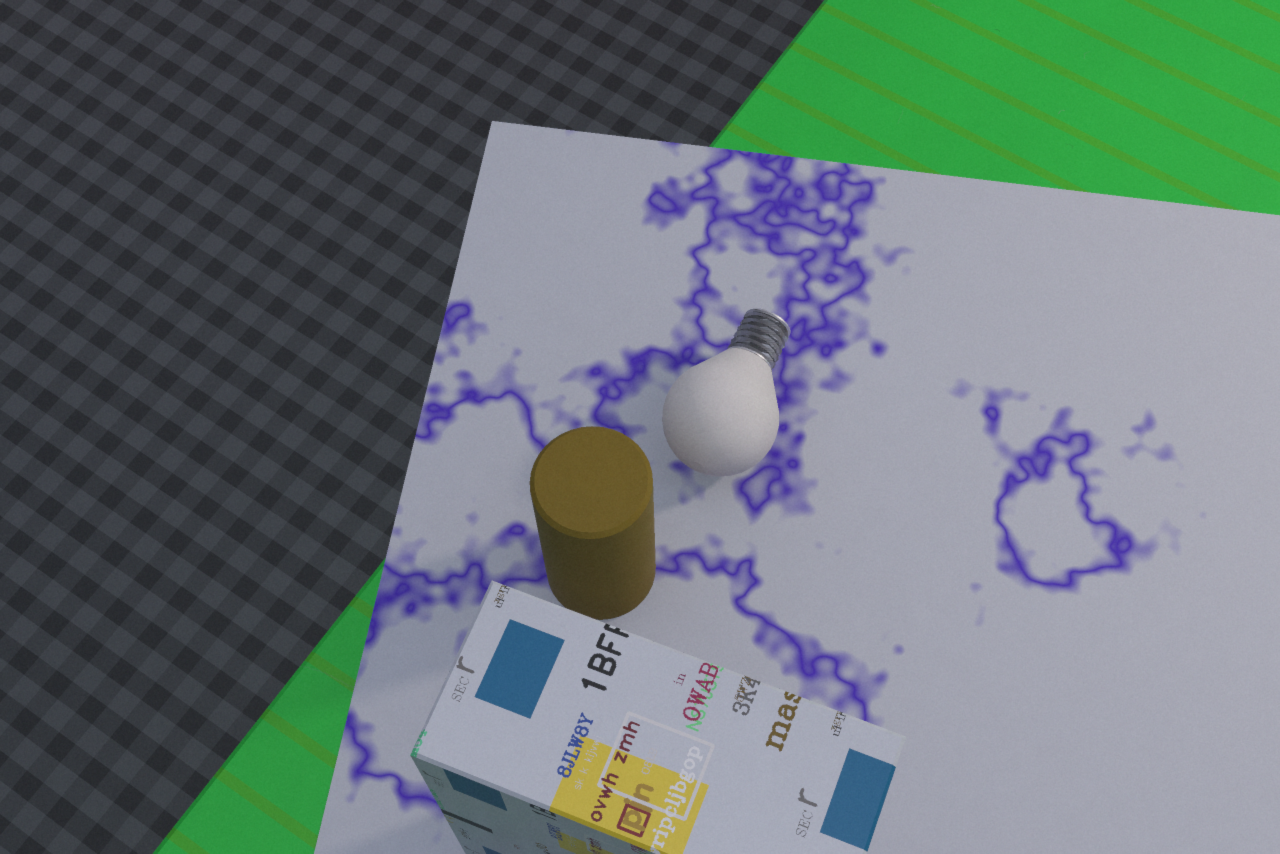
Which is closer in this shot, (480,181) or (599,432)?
(599,432)

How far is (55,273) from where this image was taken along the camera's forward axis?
158.9 cm

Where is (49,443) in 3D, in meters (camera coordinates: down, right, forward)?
(0.015, -0.539, 1.509)

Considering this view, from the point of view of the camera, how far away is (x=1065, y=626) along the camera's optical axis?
521 millimetres

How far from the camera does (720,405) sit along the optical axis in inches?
20.33

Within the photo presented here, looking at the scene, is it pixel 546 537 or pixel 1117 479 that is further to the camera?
pixel 1117 479

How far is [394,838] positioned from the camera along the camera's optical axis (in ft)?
1.629

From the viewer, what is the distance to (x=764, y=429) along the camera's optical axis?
52.2 cm

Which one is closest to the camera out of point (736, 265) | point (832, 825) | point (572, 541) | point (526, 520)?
point (832, 825)

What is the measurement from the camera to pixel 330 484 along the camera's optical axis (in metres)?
1.485

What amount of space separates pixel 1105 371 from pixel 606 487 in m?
0.195

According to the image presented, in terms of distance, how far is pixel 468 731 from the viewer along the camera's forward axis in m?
0.341

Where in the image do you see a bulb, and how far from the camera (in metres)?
(729, 401), 0.517 metres

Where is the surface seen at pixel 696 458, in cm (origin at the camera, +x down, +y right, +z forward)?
(1.0, 1.8, 52.4)

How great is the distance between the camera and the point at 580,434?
1.560 feet

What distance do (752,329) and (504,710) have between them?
22.7 cm

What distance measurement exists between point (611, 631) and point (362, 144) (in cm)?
136.5

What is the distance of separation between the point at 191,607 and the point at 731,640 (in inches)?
39.78
